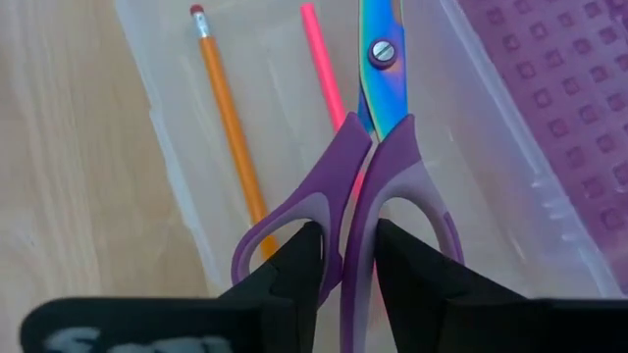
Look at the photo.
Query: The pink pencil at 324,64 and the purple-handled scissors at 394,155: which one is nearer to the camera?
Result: Between the pink pencil at 324,64 and the purple-handled scissors at 394,155, the one that comes first in depth is the purple-handled scissors.
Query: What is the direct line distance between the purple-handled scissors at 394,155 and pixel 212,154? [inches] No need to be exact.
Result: The distance from the purple-handled scissors at 394,155 to pixel 212,154 is 4 inches.
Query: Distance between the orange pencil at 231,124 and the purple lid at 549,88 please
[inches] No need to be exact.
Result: Measured point to point, the orange pencil at 231,124 and the purple lid at 549,88 are 7 inches apart.
